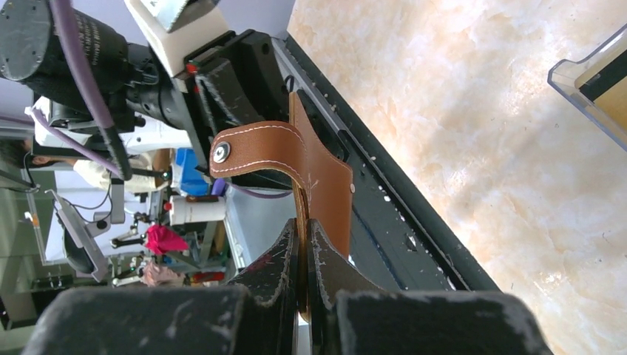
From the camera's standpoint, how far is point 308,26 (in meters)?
0.581

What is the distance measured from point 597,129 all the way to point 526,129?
48 millimetres

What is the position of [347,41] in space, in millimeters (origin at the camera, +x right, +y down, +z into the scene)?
(51, -210, 482)

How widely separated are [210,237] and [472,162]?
3542mm

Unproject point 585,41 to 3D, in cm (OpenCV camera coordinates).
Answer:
(20.0, -10.2, 23.2)

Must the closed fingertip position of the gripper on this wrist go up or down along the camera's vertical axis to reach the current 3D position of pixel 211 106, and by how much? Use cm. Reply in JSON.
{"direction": "up", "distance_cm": 6.7}

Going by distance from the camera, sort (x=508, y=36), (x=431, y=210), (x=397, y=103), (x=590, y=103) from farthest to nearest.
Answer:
(x=397, y=103) > (x=431, y=210) > (x=508, y=36) > (x=590, y=103)

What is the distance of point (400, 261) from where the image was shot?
0.389 meters

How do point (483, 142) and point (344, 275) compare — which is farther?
point (483, 142)

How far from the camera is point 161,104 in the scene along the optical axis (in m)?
0.240

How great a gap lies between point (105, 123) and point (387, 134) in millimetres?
318

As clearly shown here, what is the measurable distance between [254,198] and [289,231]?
70.6 centimetres

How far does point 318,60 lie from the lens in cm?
55.2

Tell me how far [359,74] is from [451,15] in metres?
0.152

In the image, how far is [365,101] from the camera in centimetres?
44.8

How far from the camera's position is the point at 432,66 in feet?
1.146

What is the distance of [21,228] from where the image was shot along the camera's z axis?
3.843 meters

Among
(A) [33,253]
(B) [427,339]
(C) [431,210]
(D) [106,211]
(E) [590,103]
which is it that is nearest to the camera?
(B) [427,339]

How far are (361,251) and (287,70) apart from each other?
404 mm

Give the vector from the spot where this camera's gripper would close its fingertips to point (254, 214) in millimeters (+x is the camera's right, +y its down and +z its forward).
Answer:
(-146, 68, 662)

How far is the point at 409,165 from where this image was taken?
0.379m

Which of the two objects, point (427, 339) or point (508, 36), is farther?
point (508, 36)

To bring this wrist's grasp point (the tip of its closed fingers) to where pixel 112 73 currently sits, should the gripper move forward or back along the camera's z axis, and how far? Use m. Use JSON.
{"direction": "forward", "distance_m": 0.071}

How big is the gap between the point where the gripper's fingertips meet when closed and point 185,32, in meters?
0.135

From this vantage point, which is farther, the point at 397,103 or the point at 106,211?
the point at 106,211

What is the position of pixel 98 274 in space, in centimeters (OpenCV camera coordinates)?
(-41.7, 18.4, 61.2)

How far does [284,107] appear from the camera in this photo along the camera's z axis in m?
0.241
